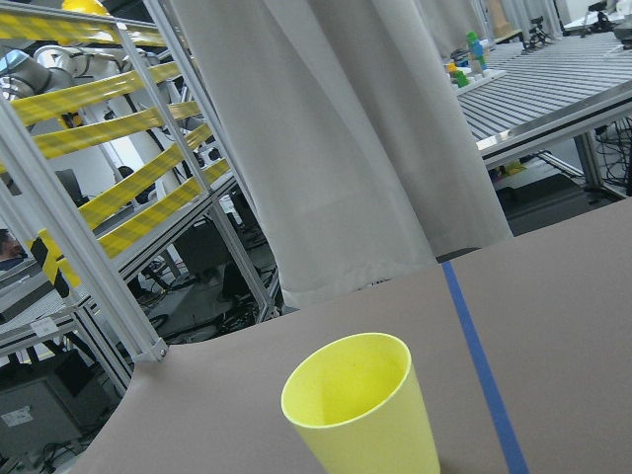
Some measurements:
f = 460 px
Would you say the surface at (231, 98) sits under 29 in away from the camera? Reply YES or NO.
NO
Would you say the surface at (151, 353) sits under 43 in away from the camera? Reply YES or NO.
YES
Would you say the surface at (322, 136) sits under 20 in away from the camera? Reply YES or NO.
NO
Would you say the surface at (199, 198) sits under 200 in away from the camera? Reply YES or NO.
YES
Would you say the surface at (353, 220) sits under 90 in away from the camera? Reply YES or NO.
YES
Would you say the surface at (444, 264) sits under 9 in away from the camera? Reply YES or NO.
NO
